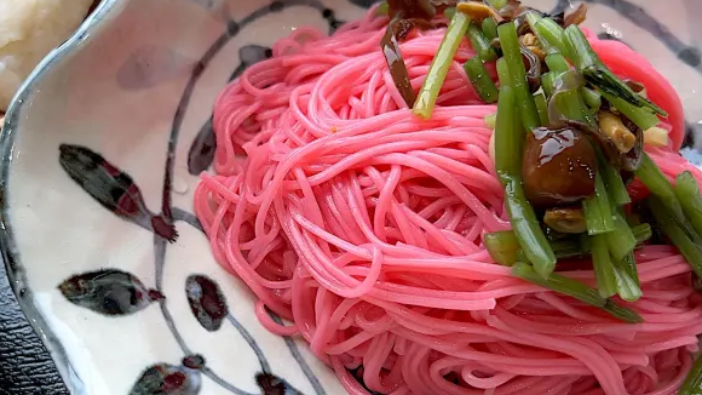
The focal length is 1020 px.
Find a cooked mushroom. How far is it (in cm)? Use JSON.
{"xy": [558, 166], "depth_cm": 25.0}
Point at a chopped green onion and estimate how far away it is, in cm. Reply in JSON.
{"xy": [512, 179], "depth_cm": 26.4}
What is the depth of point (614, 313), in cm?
26.2
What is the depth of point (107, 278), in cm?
26.6
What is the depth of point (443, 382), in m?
0.270
